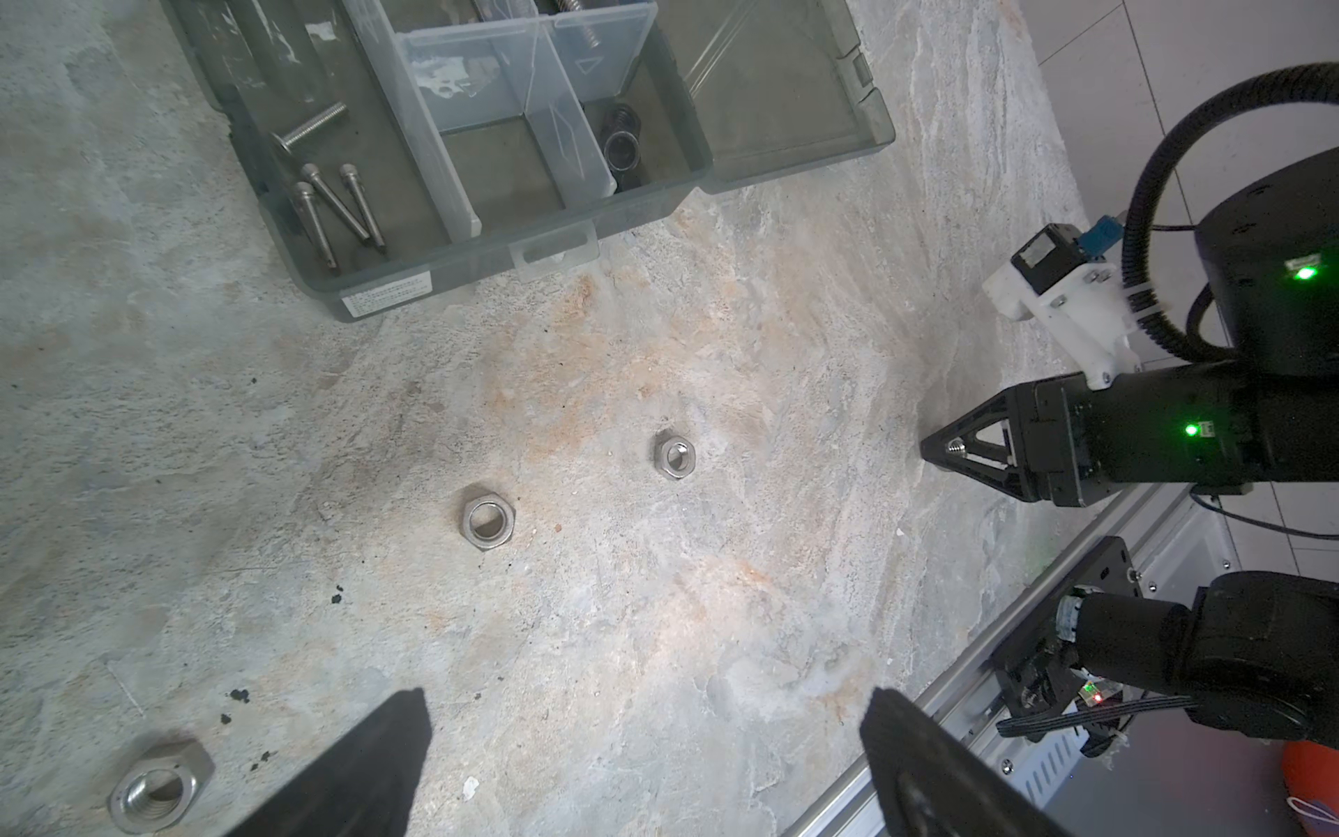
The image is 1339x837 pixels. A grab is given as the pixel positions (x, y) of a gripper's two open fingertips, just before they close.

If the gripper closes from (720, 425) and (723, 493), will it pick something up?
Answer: No

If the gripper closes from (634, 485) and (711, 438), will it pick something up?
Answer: Yes

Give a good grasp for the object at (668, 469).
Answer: [[666, 419], [679, 499]]

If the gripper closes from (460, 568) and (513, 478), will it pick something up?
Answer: Yes

